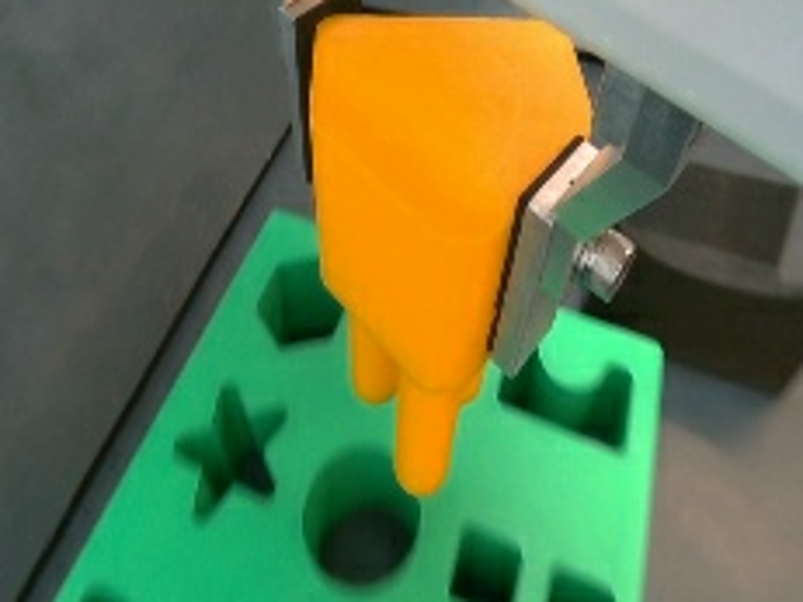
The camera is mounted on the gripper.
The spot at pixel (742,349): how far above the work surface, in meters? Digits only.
0.023

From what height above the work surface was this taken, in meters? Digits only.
0.276

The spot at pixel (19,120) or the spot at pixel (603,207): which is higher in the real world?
spot at pixel (603,207)

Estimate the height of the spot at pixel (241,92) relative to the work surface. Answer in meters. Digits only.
0.041

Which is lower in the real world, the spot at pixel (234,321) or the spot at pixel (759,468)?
spot at pixel (759,468)

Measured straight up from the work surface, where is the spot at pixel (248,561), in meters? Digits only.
0.049

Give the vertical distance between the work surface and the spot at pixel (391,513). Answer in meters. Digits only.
0.000

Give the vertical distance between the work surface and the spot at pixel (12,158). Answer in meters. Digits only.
0.105

